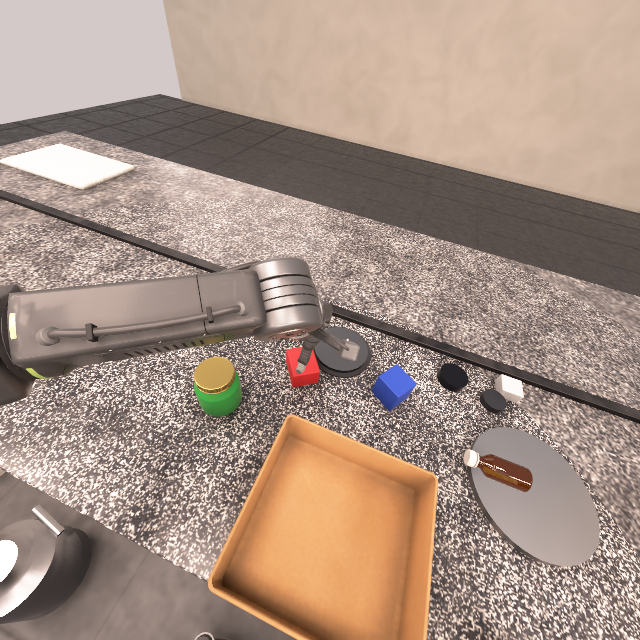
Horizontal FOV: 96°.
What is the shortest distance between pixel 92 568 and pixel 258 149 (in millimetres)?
4258

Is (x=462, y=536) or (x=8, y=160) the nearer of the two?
(x=462, y=536)

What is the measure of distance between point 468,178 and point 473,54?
1365 millimetres

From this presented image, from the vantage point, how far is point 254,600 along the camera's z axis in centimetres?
33.6

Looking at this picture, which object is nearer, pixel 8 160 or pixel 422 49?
pixel 8 160

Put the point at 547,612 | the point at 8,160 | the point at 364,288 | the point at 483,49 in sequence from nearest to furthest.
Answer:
the point at 547,612
the point at 364,288
the point at 8,160
the point at 483,49

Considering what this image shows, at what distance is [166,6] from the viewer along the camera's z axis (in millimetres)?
4232

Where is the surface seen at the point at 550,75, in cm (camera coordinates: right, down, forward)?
(270.1, -286.5, 336.6)

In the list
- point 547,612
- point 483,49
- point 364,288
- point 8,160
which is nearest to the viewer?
point 547,612

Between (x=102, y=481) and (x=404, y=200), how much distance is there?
11.622 feet

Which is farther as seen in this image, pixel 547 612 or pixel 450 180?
pixel 450 180

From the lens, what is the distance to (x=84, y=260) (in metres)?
0.701

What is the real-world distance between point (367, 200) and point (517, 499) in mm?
3183

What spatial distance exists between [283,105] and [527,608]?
18.700 feet

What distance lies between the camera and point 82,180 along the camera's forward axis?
0.927m

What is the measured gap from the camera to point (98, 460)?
0.418 m

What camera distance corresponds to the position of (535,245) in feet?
9.599

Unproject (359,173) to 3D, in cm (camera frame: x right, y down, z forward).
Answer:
(50.8, -188.5, 369.7)

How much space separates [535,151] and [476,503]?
5025 mm

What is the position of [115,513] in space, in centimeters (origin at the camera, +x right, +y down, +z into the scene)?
(-27.0, 25.6, 37.9)

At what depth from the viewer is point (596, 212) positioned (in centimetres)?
374.0

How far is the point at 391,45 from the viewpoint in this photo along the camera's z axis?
3.669m

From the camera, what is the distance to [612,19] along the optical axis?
9.727 ft
